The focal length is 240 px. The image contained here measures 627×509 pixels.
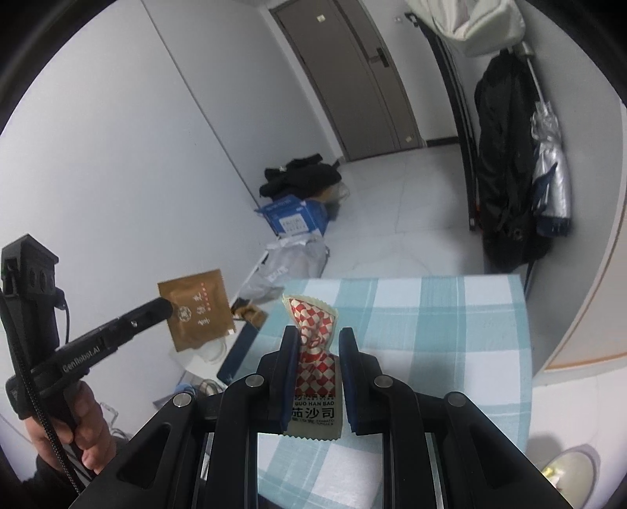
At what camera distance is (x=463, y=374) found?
0.773ft

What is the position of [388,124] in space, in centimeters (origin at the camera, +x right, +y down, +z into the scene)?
(66.1, -143.1, 196.4)

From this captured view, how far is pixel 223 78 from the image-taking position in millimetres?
1085

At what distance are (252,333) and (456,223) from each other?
1046 millimetres

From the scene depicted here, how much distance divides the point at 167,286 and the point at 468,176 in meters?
1.02

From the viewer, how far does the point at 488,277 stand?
1.016 ft

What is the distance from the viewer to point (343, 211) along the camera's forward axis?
1.60 meters

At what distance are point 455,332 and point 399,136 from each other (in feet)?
7.59

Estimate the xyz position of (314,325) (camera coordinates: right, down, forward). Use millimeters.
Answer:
(-3, 27, 122)

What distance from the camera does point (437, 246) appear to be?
39.38 inches

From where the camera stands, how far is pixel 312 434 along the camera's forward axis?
10.0cm

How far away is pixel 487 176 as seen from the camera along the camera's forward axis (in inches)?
13.37

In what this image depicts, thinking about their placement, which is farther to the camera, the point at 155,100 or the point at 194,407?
the point at 155,100

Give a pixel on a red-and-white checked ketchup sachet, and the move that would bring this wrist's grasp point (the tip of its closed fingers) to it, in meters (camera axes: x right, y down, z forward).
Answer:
(315,368), offset (-0.004, 0.010, -0.019)

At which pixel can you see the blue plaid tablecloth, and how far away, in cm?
(431, 344), 28.5 cm

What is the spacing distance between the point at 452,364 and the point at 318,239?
1.14 metres

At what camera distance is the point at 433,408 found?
66 mm

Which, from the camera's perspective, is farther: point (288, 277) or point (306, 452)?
point (288, 277)

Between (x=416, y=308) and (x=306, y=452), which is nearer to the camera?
(x=306, y=452)
